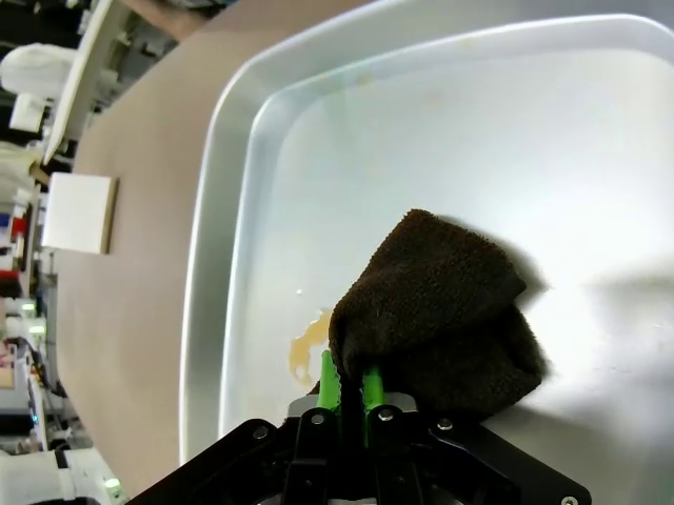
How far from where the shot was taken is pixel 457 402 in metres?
0.121

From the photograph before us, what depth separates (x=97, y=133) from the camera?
0.624 m

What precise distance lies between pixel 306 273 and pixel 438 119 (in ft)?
0.339

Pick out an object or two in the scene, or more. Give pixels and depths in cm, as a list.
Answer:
- cloth [437,305]: 12.0 cm

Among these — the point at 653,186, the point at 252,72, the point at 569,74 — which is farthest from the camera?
the point at 252,72

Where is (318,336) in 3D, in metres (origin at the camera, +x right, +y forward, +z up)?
(-0.010, 0.196, -0.040)

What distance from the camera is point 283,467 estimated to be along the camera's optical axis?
93 millimetres

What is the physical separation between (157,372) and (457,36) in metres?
0.354

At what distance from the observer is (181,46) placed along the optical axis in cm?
38.9

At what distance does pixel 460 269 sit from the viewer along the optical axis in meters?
0.123

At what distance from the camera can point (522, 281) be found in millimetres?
126

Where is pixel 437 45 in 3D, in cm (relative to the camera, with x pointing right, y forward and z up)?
(4.9, 16.3, 10.4)

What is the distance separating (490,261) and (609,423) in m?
0.076

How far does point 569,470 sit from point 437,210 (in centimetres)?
12.0

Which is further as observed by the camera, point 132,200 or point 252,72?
point 132,200

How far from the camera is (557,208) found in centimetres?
12.6

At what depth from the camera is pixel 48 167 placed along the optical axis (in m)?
1.541

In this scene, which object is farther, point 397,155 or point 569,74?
point 397,155
